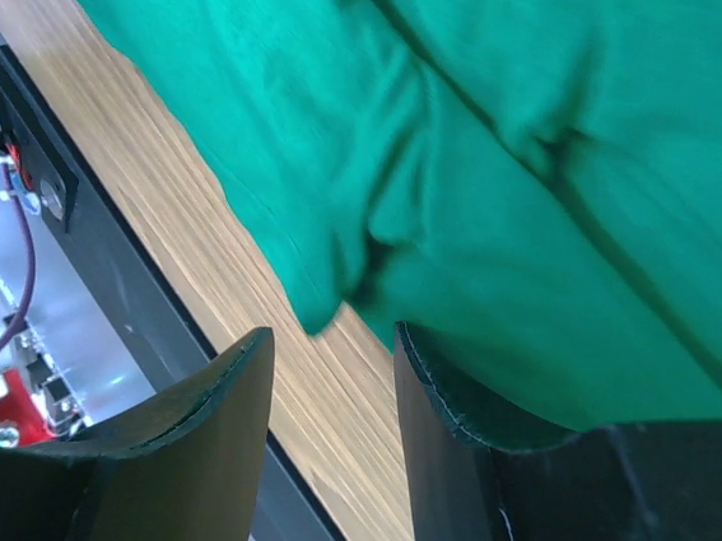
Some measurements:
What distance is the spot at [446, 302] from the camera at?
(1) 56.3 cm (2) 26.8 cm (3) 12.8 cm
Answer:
(3) 12.8 cm
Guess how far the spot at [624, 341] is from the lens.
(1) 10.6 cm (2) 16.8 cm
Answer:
(1) 10.6 cm
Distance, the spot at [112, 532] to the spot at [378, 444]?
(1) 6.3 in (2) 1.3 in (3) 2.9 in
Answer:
(1) 6.3 in
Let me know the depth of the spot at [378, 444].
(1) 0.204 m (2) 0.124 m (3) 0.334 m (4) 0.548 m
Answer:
(1) 0.204 m
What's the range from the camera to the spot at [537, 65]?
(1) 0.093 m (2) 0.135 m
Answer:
(1) 0.093 m
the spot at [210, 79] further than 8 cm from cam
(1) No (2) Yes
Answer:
(2) Yes
